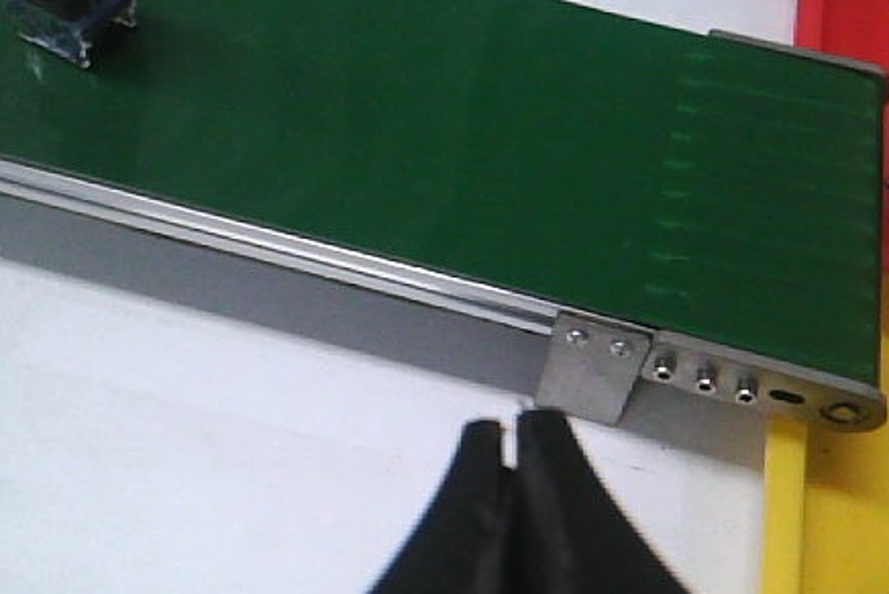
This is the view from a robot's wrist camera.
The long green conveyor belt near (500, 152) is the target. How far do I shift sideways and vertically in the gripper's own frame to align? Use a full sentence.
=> In the tool frame, pointing the fingers straight at the long green conveyor belt near (500, 152) calls for a shift of 0.004 m left and 0.038 m down.
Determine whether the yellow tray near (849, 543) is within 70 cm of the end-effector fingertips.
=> yep
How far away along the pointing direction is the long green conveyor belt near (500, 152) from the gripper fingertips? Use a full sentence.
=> The forward offset of the long green conveyor belt near (500, 152) from the gripper's fingertips along the tool axis is 0.266 m.
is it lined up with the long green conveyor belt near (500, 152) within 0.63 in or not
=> nope
